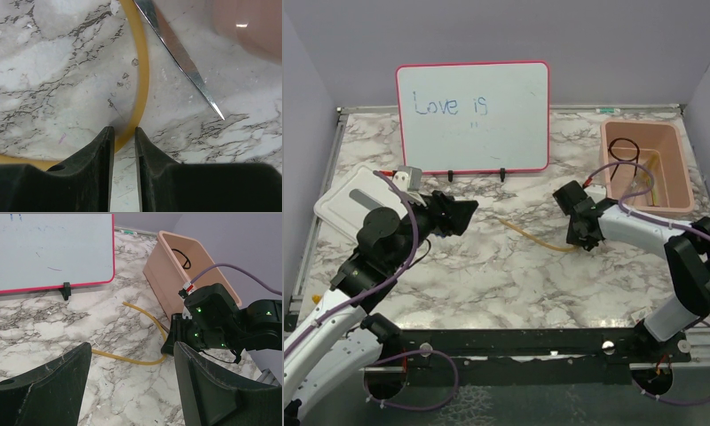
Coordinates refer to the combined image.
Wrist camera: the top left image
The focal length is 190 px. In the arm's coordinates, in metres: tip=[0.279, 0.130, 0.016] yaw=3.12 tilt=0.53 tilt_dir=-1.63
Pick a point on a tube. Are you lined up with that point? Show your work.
Tube: at (143, 80)
Going straight down, the gripper lands at: (124, 129)
Gap right in the picture ≈ 0.014 m
Gap up in the picture ≈ 0.039 m
Picture right, in the arm's axes = (cos(yaw), sin(yaw)) = (cos(3.12), sin(3.12)) = (-1.000, 0.022)
Picture up, in the arm's axes = (-sin(yaw), cos(yaw)) = (-0.022, -1.000)
Move = gap right × picture right + gap up × picture up = 0.014 × (-1.000, 0.022) + 0.039 × (-0.022, -1.000) = (-0.015, -0.039) m
New position = tip + move = (0.279, 0.130) + (-0.015, -0.039) = (0.264, 0.091) m
Length of the move = √((-0.015)² + (-0.039)²) = 0.042 m
Lined up (within 0.02 m)? 0.042 ≥ 0.02, so no
